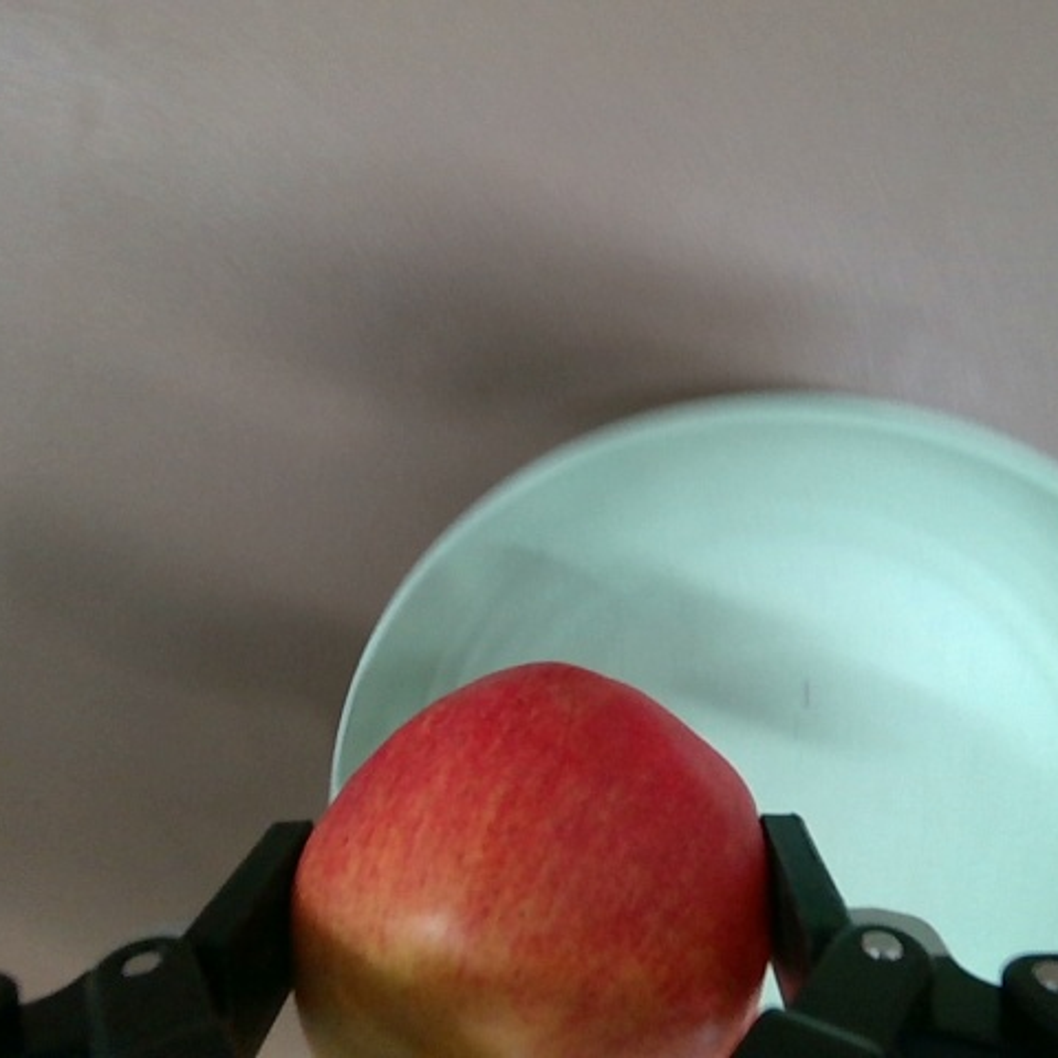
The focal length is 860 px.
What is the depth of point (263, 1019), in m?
0.12
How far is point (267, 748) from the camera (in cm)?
25.0
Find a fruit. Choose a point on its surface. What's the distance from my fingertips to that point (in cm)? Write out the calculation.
Where the fingertips would meet: pixel (537, 843), depth ≈ 16.4 cm
Fruit: pixel (536, 876), depth ≈ 11.5 cm
Ahead = object depth - fingertip depth = 11.5 - 16.4 = -4.9 cm
Right of the fingertips ≈ 0.3 cm
Down from the fingertips ≈ -1.3 cm
Total distance = √(ahead² + right² + down²) = √((-4.9)² + 0.3² + (-1.3)²) = 5.1 cm
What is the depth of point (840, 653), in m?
0.21
